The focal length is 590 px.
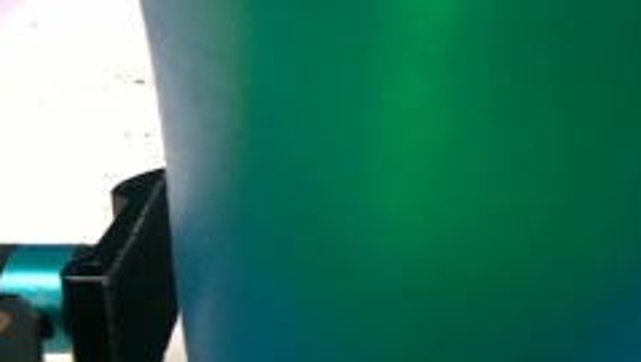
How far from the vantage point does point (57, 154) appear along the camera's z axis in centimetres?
21.6

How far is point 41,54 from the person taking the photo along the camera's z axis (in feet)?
0.897

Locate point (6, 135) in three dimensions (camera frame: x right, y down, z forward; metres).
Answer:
(-0.126, -0.018, 0.225)

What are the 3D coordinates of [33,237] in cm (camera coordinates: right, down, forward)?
(-9.3, 1.8, 18.3)

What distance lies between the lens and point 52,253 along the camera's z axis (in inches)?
3.27

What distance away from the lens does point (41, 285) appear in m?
0.079

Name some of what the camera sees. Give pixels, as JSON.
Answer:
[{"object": "bottle", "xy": [468, 156]}]

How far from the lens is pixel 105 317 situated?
7.8 cm

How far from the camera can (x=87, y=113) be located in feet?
0.772

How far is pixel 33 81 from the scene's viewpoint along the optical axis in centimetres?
25.5

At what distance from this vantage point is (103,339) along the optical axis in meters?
0.079
